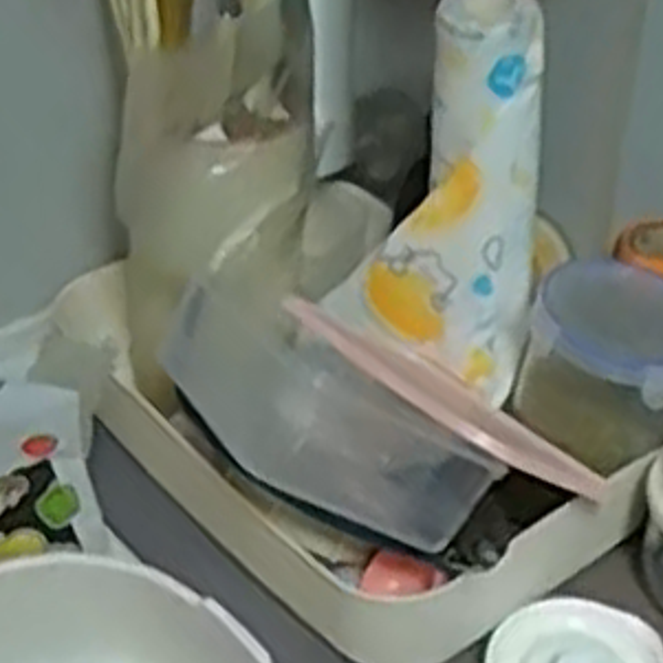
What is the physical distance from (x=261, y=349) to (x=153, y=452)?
10.6 centimetres

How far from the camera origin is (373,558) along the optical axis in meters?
0.79

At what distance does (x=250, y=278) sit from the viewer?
82.9 cm

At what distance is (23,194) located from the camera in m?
0.91

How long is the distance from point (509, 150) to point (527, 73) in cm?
4.4

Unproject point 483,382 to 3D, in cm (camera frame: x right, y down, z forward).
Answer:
(9.1, 3.0, 86.0)

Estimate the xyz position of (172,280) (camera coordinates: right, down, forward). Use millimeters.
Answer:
(-93, -30, 832)

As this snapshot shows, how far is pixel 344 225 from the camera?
1025 millimetres

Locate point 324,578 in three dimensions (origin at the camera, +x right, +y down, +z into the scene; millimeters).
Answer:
(-4, 129, 753)

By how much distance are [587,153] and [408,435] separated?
0.21 m

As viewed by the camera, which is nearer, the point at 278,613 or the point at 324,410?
the point at 278,613

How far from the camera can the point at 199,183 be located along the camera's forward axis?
2.672 ft

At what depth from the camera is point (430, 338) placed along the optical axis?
0.87m

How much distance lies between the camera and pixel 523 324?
840 millimetres

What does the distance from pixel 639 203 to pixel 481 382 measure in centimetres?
15.6

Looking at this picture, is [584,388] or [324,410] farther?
[324,410]

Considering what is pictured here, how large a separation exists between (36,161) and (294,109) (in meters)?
0.18

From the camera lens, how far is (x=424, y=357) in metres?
0.87

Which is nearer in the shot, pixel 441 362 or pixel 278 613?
pixel 278 613

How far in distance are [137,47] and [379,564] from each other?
310 mm

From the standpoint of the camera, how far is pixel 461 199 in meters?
0.82
